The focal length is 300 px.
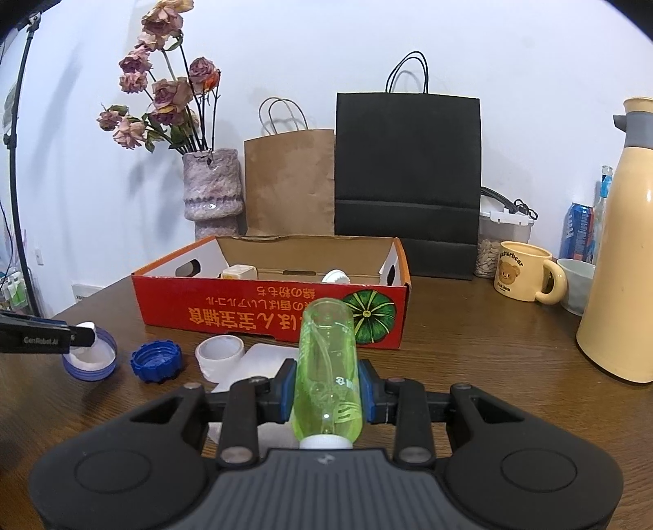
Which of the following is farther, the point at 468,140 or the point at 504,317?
the point at 468,140

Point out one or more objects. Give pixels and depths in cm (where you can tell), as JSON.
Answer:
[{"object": "red cardboard box", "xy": [269, 316], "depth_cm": 31.8}, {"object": "translucent green plastic bottle", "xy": [329, 367]}]

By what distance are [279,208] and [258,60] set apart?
0.392 metres

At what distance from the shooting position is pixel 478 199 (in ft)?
1.516

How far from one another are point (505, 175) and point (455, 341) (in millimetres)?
442

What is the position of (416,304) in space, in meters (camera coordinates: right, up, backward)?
(0.126, -0.015, -0.419)

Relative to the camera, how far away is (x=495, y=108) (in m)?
0.480

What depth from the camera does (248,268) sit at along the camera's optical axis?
1.530 feet

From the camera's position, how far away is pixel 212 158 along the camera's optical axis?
54.8cm

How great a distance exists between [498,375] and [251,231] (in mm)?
576

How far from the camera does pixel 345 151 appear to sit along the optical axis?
0.497 m

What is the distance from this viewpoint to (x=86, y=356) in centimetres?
23.4

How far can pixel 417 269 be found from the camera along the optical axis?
0.535 m

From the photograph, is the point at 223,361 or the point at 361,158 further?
the point at 361,158

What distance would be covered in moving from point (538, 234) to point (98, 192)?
133.0 centimetres

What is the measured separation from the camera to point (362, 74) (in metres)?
0.522

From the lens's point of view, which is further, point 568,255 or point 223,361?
point 568,255

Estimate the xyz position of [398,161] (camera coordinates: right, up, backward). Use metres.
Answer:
(0.122, 0.230, -0.481)
